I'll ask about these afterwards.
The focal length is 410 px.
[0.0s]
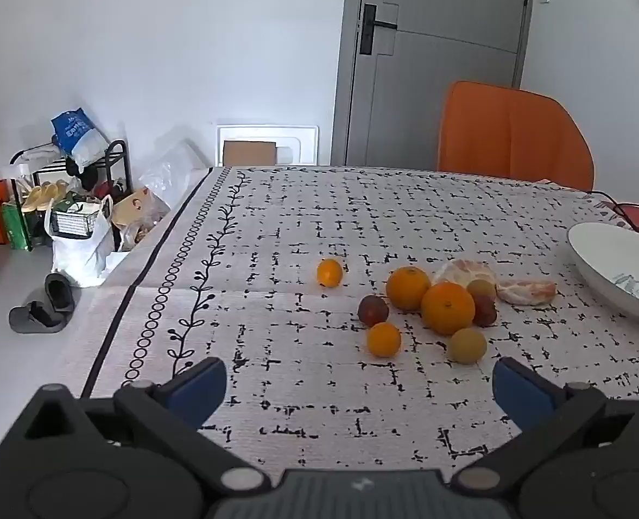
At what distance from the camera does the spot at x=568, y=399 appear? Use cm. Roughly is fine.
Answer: 8
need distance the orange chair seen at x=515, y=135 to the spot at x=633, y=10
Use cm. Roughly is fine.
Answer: 75
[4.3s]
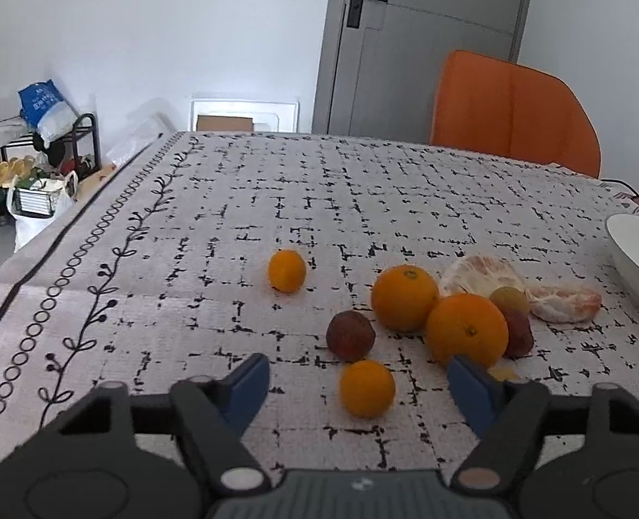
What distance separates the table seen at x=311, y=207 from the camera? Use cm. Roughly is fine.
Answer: 34
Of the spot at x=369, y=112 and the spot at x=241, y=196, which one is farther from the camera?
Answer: spot at x=369, y=112
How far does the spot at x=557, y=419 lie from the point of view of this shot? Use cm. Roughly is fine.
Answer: 8
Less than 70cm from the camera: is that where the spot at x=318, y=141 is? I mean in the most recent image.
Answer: yes
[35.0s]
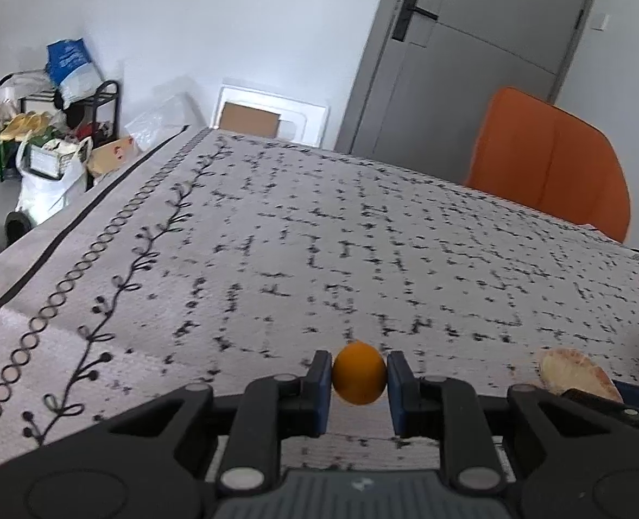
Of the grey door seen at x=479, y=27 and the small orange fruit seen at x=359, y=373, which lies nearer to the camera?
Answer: small orange fruit
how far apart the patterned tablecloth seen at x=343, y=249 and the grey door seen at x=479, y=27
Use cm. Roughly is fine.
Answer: 158
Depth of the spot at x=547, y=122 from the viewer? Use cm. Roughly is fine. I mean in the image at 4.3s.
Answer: 80
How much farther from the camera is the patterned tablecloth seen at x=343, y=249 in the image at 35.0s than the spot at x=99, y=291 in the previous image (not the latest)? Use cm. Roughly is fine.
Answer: 8
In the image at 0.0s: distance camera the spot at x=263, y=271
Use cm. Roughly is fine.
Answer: 37
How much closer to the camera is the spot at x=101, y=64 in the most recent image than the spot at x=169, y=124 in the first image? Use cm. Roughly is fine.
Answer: 27
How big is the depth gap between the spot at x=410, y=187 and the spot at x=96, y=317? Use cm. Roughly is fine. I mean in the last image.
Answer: 27
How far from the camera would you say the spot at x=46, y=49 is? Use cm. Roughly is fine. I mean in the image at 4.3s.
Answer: 136
